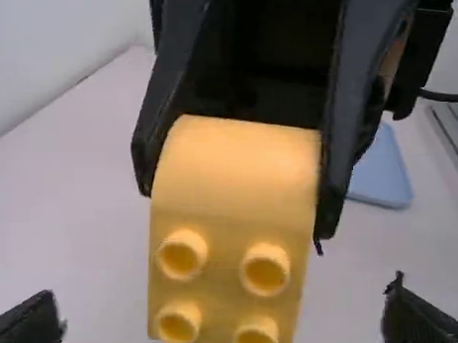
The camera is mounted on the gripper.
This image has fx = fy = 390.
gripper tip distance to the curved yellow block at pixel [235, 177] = 3.8 cm
